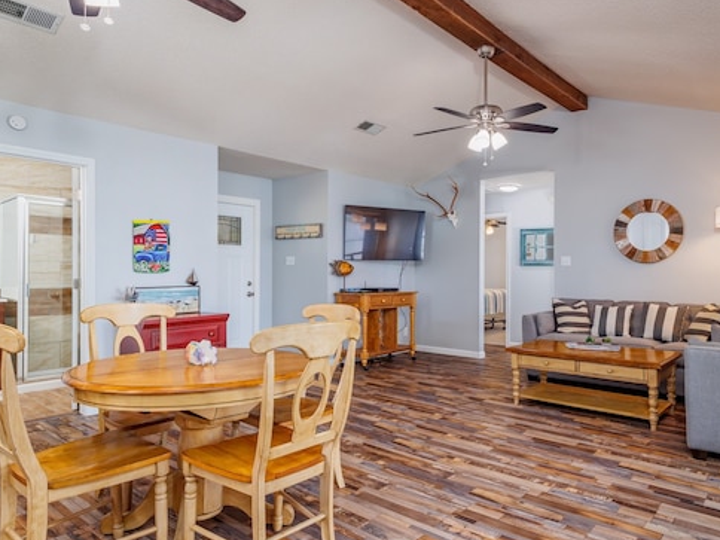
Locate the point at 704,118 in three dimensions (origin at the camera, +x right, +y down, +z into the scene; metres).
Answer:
(3.52, -1.55, 4.92)

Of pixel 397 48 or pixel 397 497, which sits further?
pixel 397 48

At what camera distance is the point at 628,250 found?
5.42m

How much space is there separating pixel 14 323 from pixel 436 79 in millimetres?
4964

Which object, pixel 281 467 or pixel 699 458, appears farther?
pixel 699 458

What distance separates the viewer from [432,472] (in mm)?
2952

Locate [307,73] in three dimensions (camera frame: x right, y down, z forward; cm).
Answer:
(-43, -164, 434)

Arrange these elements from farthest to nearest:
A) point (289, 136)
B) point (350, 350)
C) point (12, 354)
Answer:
1. point (289, 136)
2. point (350, 350)
3. point (12, 354)

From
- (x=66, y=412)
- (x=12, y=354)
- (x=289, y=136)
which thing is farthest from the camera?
(x=289, y=136)

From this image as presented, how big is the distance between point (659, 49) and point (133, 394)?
13.0 ft

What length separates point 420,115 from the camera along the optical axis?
554cm

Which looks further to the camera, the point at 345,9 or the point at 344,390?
the point at 345,9

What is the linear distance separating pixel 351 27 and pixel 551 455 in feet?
10.8

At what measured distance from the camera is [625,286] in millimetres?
5467

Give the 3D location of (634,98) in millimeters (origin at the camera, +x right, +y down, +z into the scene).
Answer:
(2925, -1821, 5205)

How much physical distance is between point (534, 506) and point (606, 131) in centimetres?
458

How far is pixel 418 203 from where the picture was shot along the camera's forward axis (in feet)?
24.4

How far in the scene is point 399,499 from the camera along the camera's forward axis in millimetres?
2632

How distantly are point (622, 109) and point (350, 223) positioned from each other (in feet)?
11.2

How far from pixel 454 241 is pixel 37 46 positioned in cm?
497

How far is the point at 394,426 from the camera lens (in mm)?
3835

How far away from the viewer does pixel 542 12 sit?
10.9 ft

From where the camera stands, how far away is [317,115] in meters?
5.14
